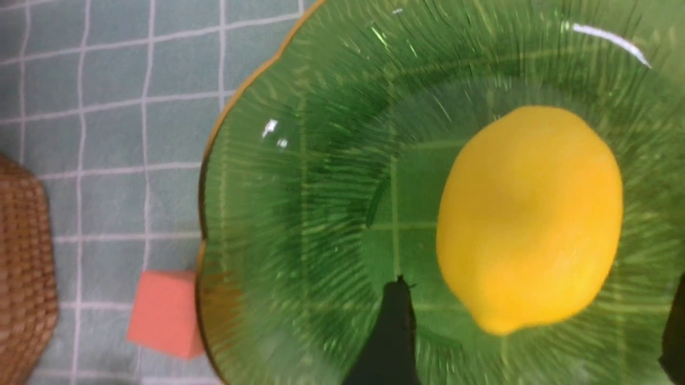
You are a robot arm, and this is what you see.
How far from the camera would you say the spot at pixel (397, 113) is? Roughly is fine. 24 cm
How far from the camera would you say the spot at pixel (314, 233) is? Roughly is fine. 25 cm
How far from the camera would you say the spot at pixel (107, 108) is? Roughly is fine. 29 cm
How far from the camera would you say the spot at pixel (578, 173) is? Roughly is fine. 16 cm
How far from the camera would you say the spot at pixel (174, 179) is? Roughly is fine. 28 cm
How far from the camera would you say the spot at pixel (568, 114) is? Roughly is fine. 18 cm
